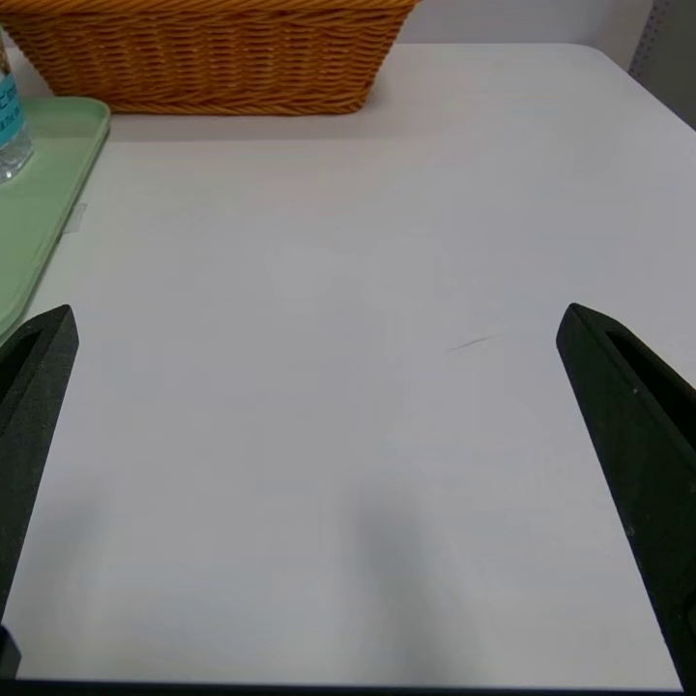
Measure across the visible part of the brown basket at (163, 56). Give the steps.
Real span ~ 23.7 cm
Opposite edges: (28, 57), (384, 57)
Span in pixels = 384 - 28 = 356 px
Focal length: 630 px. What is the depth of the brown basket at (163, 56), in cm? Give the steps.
Depth = focal length * real span / span in pixels = 630 * 23.7 / 356 = 41.9 cm
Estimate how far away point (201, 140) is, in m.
0.409
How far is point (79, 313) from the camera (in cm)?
28.5
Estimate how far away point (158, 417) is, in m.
0.240
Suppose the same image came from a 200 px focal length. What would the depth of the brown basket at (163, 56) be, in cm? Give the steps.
Depth = focal length * real span / span in pixels = 200 * 23.7 / 356 = 13.3 cm
